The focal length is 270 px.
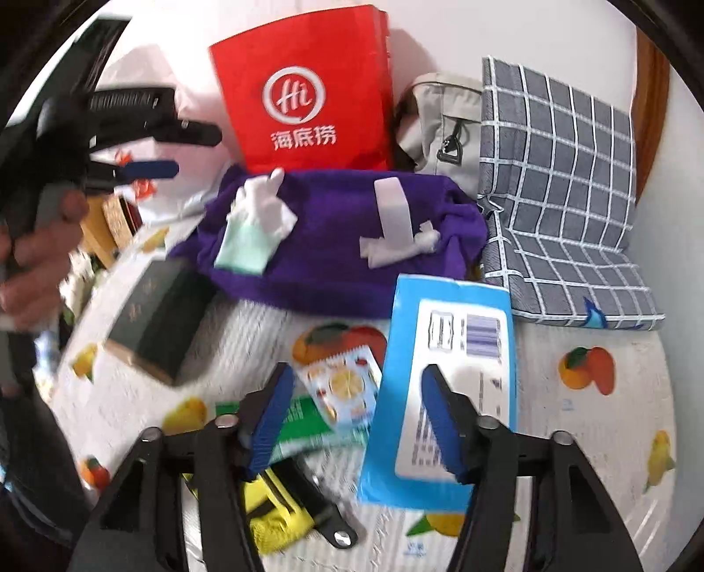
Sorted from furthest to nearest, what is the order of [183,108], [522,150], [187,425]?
[183,108], [522,150], [187,425]

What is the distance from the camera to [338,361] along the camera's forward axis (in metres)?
0.214

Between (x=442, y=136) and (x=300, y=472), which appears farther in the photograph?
(x=442, y=136)

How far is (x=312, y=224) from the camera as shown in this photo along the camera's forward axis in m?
0.336

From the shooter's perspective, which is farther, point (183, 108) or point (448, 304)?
point (183, 108)

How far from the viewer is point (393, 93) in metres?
0.323

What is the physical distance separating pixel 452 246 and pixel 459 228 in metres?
0.026

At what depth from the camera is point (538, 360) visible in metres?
0.204

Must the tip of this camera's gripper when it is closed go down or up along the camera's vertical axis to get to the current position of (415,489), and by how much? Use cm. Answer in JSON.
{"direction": "down", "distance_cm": 6.4}

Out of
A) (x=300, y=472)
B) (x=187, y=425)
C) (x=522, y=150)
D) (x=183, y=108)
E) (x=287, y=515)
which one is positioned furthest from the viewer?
(x=183, y=108)

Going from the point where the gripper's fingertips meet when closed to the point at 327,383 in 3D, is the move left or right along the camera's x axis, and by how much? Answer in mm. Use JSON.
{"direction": "left", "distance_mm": 24}

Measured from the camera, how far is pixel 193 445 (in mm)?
64

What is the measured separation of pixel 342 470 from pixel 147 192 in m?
0.471

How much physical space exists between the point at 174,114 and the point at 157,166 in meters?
0.098

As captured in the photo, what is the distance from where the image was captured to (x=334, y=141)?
0.322 metres

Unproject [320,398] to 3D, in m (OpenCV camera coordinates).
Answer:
(-0.028, 0.072, 0.188)

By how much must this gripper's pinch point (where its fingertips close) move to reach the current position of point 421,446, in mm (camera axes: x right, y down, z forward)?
(34, 43, 0)

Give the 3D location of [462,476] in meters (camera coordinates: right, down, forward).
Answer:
(0.029, 0.049, 0.060)

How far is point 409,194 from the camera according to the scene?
333 millimetres

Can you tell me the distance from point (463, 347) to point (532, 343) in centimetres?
11.1

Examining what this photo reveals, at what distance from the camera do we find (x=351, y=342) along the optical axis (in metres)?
0.236

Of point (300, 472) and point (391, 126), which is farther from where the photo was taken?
point (391, 126)

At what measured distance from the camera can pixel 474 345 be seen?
161 mm

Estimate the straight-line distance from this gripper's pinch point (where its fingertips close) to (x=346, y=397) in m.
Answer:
0.074

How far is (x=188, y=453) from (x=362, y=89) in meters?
0.366

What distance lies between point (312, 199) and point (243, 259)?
14.3 centimetres

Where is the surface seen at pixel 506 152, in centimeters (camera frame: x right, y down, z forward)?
(15.9, -15.8, 22.9)
